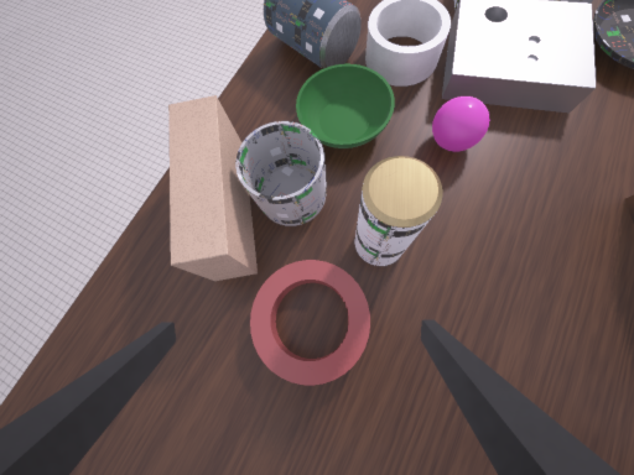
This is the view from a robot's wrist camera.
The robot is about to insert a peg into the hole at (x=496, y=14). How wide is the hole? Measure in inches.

1.1

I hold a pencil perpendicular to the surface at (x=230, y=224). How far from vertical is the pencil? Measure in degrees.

89

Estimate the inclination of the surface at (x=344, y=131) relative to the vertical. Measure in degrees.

90

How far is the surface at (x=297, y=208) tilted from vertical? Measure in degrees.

1

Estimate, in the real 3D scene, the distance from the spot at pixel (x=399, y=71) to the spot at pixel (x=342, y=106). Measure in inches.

3.1

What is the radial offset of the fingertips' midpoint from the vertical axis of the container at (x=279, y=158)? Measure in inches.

6.2

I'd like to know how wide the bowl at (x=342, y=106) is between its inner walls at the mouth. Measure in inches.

4.2

